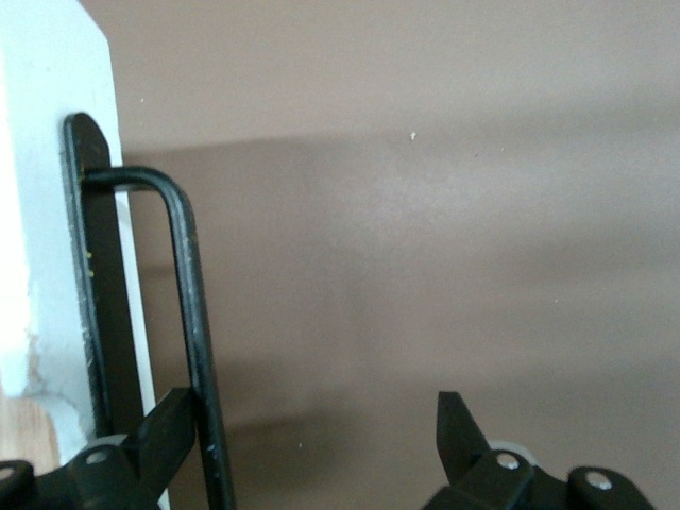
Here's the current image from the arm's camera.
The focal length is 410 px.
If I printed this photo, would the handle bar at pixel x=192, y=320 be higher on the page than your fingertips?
Yes
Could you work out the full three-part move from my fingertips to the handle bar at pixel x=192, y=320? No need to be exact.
Left: 42mm / up: 43mm / back: 18mm
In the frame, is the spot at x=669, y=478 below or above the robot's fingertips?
Below
